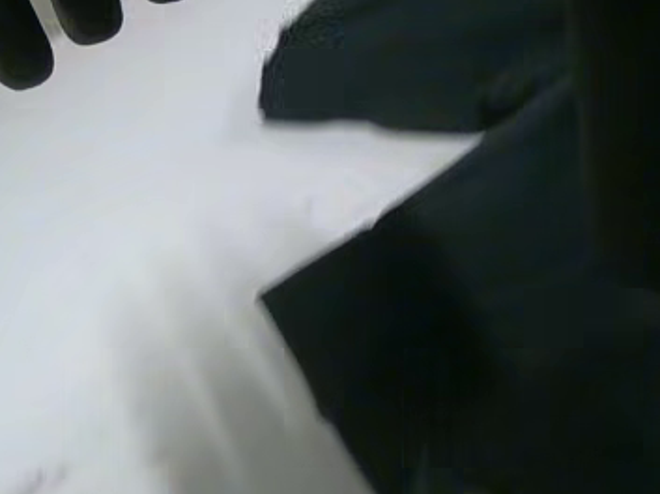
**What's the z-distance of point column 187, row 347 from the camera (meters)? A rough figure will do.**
0.28 m, roughly.

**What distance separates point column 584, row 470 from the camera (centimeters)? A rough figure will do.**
I'd estimate 19 cm.

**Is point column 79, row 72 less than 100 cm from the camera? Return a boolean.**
True

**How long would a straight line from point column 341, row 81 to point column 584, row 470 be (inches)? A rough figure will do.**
It comes to 9 in.

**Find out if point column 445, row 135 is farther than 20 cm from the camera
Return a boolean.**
True

